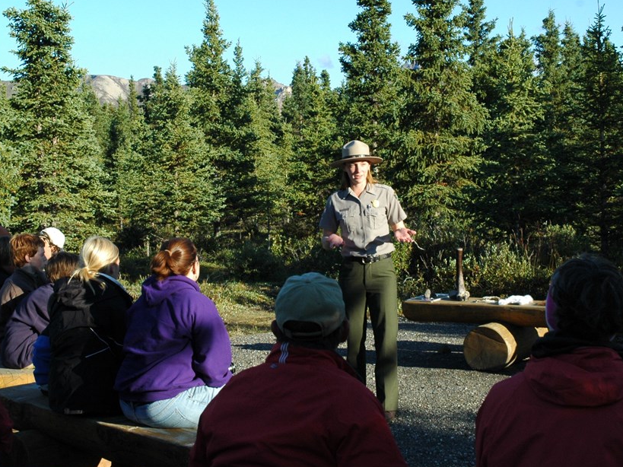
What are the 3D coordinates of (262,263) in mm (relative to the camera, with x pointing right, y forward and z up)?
(-1459, 22888, -894)

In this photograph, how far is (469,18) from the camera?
41.7m

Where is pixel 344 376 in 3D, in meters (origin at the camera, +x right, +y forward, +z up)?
(0.10, 2.38, -0.44)

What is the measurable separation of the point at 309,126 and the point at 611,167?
2171cm

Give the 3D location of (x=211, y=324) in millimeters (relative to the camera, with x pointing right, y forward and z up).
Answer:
(-536, 4080, -484)

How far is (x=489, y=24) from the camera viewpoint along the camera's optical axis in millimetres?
41808

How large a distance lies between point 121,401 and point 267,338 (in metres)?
6.58

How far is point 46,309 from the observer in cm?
536

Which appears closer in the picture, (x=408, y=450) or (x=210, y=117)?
(x=408, y=450)

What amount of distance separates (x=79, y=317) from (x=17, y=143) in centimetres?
2017

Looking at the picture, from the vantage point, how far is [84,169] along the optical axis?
2368 centimetres

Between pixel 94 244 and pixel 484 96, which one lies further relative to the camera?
pixel 484 96

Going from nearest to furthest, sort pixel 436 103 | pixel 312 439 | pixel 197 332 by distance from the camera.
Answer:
pixel 312 439, pixel 197 332, pixel 436 103

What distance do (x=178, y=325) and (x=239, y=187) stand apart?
93.2ft

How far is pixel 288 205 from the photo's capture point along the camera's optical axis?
1276 inches

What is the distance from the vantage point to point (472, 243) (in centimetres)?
1514

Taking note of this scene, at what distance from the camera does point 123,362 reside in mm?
4170

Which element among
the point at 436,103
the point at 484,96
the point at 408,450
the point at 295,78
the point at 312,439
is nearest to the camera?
the point at 312,439

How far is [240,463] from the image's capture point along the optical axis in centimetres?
225

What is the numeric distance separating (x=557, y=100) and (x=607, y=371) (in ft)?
74.9

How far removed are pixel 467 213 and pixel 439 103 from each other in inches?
222

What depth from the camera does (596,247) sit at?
15379mm
